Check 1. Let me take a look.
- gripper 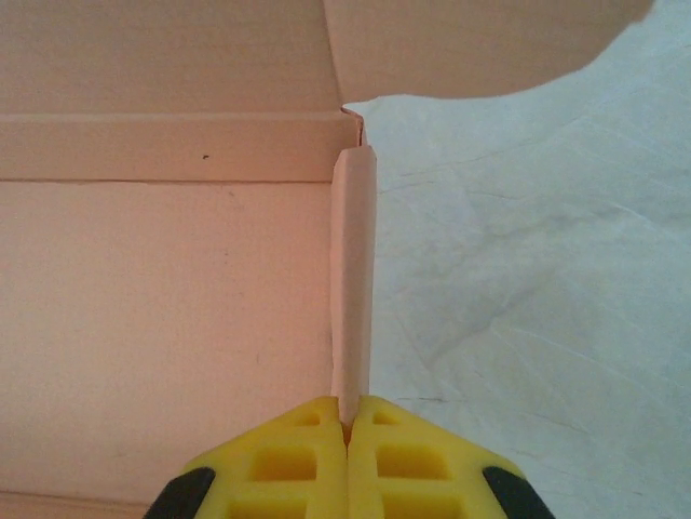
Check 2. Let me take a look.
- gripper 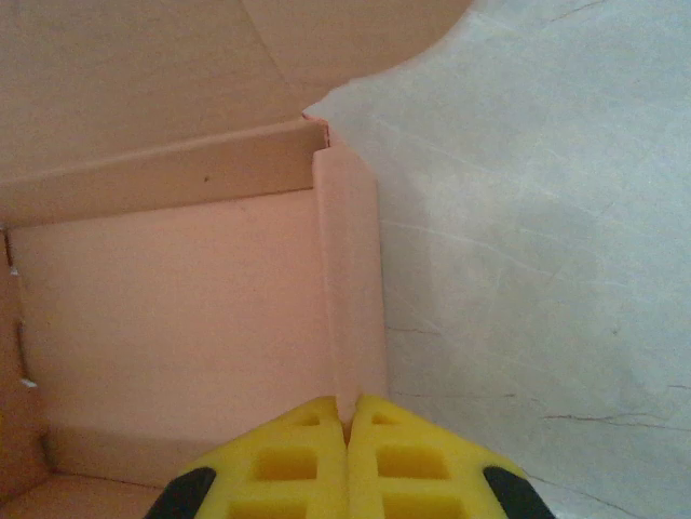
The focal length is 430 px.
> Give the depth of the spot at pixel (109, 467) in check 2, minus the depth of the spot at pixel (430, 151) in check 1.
-7.2cm
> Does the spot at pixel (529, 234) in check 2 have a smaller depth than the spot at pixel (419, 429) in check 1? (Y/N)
N
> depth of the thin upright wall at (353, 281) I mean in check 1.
about 8.0cm
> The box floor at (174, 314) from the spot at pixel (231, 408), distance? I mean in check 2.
about 3.7cm
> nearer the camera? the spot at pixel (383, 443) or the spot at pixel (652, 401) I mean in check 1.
the spot at pixel (383, 443)
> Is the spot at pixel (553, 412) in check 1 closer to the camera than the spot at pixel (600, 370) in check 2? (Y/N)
N
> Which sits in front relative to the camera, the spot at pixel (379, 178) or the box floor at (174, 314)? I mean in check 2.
the spot at pixel (379, 178)
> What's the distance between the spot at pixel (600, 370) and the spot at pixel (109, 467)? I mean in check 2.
about 16.4cm
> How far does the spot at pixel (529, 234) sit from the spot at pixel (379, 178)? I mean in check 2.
about 4.2cm
